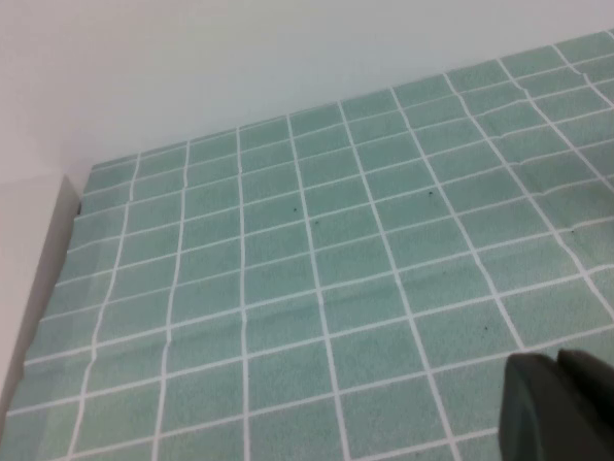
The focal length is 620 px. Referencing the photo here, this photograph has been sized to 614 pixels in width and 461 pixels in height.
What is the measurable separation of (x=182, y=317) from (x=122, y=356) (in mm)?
41

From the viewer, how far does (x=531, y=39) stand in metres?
0.516

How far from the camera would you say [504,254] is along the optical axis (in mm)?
351

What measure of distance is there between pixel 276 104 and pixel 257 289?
0.214 metres

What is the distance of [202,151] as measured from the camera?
0.533m

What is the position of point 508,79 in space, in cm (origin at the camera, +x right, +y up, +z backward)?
(15.8, 11.8, -49.5)

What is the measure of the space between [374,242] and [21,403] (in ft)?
0.734

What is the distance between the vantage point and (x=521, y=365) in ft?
0.350

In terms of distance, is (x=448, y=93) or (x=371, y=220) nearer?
(x=371, y=220)

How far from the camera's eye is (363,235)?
0.394m

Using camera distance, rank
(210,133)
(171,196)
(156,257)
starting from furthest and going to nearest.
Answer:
(210,133) → (171,196) → (156,257)

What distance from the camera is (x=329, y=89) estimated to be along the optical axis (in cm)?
53.2

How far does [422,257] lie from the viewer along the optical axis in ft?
1.199

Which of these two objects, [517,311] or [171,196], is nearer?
[517,311]

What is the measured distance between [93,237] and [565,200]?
1.078 feet

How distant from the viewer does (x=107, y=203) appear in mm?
505

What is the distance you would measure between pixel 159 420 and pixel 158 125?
11.62 inches

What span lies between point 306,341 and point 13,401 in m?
0.170

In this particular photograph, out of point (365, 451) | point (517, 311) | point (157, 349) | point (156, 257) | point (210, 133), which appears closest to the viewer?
point (365, 451)

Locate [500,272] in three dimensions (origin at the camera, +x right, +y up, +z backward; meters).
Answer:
(0.105, -0.023, -0.341)

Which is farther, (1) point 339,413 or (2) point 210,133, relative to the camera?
(2) point 210,133

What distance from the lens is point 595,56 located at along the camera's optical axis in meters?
0.489

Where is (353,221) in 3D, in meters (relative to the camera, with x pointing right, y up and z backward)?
(0.031, 0.006, -0.408)
